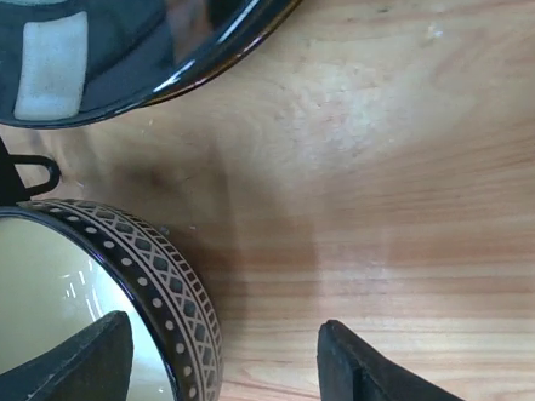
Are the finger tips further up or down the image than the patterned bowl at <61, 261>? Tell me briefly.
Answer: In the image, the finger tips appear further down.
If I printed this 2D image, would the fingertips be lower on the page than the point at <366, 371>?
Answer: no
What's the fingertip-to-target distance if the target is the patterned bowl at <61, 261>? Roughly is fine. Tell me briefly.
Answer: approx 8cm
